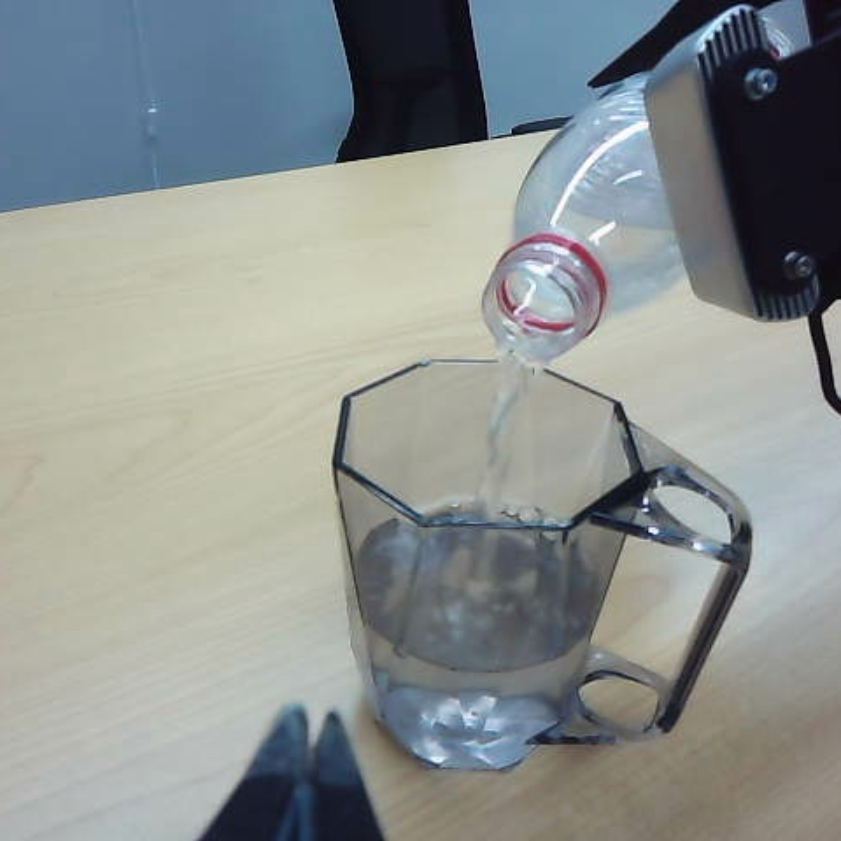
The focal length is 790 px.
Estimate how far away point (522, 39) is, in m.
2.06
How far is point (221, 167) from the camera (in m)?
1.92
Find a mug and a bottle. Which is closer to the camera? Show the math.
Mug: pixel (482, 565), depth: about 18.6 cm
Bottle: pixel (594, 249), depth: about 22.2 cm
Compare the depths: 18.6 < 22.2
Answer: mug
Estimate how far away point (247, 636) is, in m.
0.28
